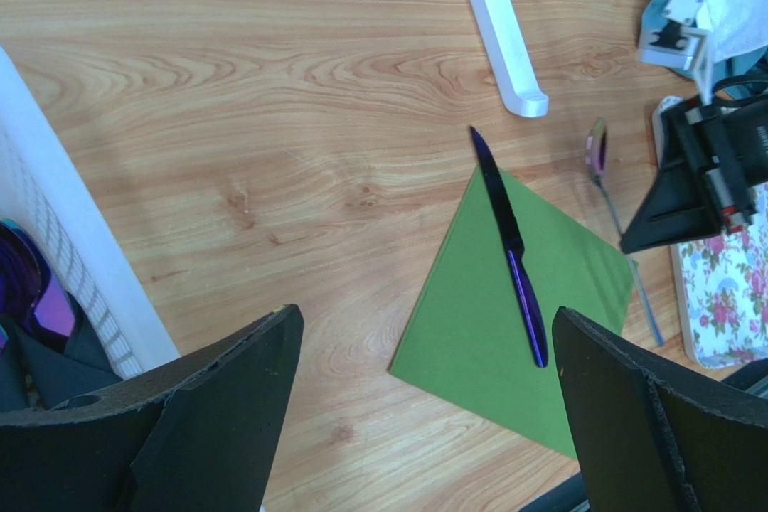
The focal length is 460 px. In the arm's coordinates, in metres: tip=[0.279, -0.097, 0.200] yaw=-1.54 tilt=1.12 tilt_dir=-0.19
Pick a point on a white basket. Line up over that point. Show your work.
White basket: pixel (22, 171)
Spot straight below the gripper: (314, 335)
Offset right in the picture: about -0.145 m
Offset up in the picture: about 0.064 m
Picture right, in the arm's axes = (cos(yaw), sin(yaw)) = (cos(-1.54), sin(-1.54)) = (0.031, -1.000)
Picture up, in the arm's axes = (-sin(yaw), cos(yaw)) = (1.000, 0.031)
Move = offset right * picture right + offset up * picture up = -0.145 * (0.031, -1.000) + 0.064 * (1.000, 0.031) = (0.060, 0.147) m
Goal = tip + move = (0.279, -0.097) + (0.060, 0.147) = (0.339, 0.050) m
Distance to move = sqrt(0.060^2 + 0.147^2) = 0.159 m
Lined up to begin with (within 0.02 m)? 0.159 >= 0.02, so no
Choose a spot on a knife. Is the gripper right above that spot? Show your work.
Knife: pixel (512, 242)
Spot straight below the gripper: (314, 335)
Offset right in the picture: about 0.165 m
Offset up in the picture: about 0.083 m
Picture right, in the arm's axes = (cos(yaw), sin(yaw)) = (cos(-1.54), sin(-1.54)) = (0.031, -1.000)
Picture up, in the arm's axes = (-sin(yaw), cos(yaw)) = (1.000, 0.031)
Move = offset right * picture right + offset up * picture up = 0.165 * (0.031, -1.000) + 0.083 * (1.000, 0.031) = (0.088, -0.162) m
Goal = tip + move = (0.279, -0.097) + (0.088, -0.162) = (0.367, -0.259) m
Distance to move = sqrt(0.088^2 + (-0.162)^2) = 0.184 m
Lined up (within 0.02 m)? 0.184 >= 0.02, so no
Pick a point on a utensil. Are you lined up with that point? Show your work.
Utensil: pixel (597, 139)
Spot straight below the gripper: (314, 335)
Offset right in the picture: about 0.266 m
Offset up in the picture: about 0.198 m
Picture right, in the arm's axes = (cos(yaw), sin(yaw)) = (cos(-1.54), sin(-1.54)) = (0.031, -1.000)
Picture up, in the arm's axes = (-sin(yaw), cos(yaw)) = (1.000, 0.031)
Move = offset right * picture right + offset up * picture up = 0.266 * (0.031, -1.000) + 0.198 * (1.000, 0.031) = (0.206, -0.260) m
Goal = tip + move = (0.279, -0.097) + (0.206, -0.260) = (0.485, -0.357) m
Distance to move = sqrt(0.206^2 + (-0.260)^2) = 0.332 m
Lined up (within 0.02 m)? 0.332 >= 0.02, so no
